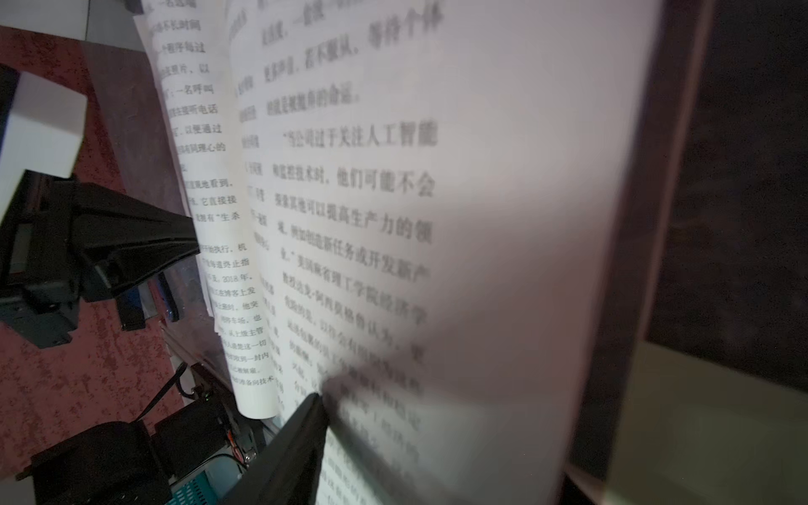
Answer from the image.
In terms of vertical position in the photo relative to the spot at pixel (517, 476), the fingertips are further up.
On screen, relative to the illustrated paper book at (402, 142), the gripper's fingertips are lower.
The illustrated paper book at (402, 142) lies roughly 81 millimeters from the fingertips.
